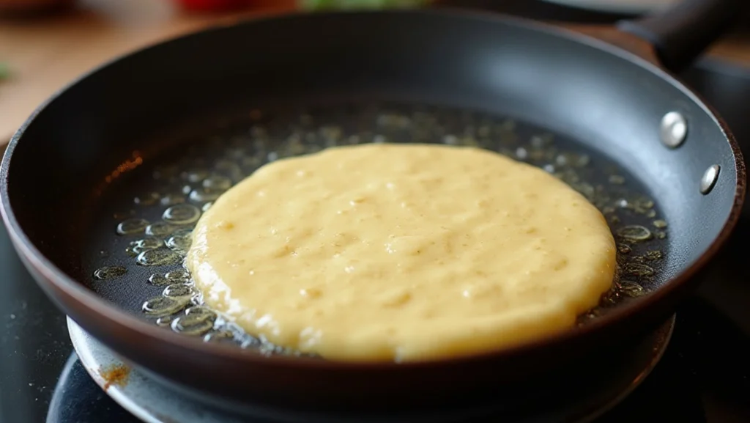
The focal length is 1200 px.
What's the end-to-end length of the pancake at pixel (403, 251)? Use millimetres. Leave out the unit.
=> 148
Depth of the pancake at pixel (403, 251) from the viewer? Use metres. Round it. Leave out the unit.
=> 0.42
